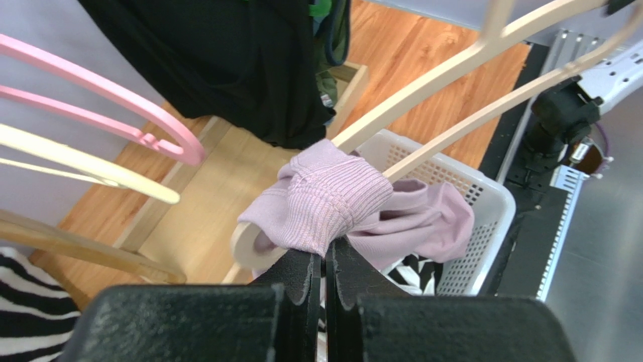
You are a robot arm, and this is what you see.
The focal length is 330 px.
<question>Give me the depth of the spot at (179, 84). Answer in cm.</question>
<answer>55.1 cm</answer>
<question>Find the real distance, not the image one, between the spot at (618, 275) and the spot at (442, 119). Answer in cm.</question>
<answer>38.9 cm</answer>
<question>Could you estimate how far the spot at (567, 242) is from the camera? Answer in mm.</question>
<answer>538 mm</answer>
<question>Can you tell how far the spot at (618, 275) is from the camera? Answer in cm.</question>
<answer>50.9 cm</answer>
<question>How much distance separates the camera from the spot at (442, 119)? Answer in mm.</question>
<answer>668 mm</answer>
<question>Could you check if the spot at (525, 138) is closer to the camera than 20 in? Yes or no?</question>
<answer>no</answer>
